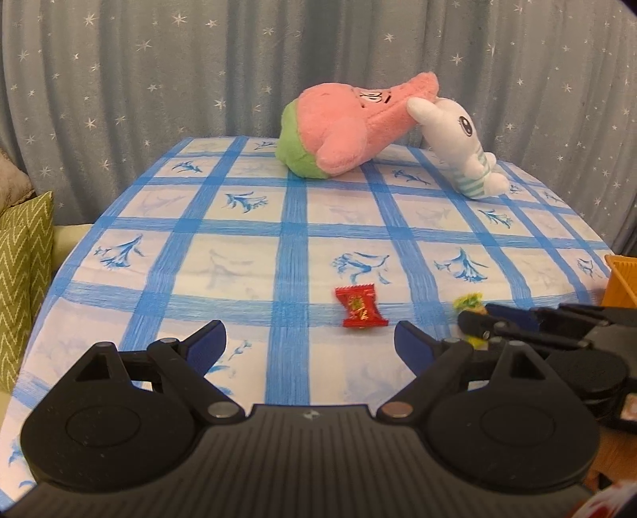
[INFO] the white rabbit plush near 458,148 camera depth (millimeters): 335
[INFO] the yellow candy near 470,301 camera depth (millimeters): 231
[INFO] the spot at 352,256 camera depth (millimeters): 283
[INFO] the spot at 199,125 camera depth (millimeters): 570
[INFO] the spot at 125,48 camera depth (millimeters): 435
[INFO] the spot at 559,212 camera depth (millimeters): 415
